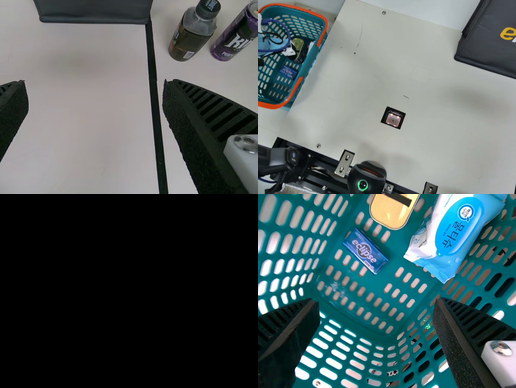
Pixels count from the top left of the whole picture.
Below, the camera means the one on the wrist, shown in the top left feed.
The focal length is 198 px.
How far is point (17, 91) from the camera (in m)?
0.102
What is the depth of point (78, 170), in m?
0.390
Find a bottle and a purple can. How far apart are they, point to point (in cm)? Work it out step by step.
Bottle: at (192, 31), depth ≈ 38.8 cm
Purple can: at (241, 32), depth ≈ 39.8 cm
Difference across the image ≈ 10.6 cm
Depth difference = 39.8 - 38.8 = 1.0 cm
Distance = √(difference across the image² + depth difference²) = √(10.6² + 1.0²) = 10.6 cm
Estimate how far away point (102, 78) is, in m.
0.473
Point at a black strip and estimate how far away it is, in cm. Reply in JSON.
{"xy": [154, 82], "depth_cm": 47.0}
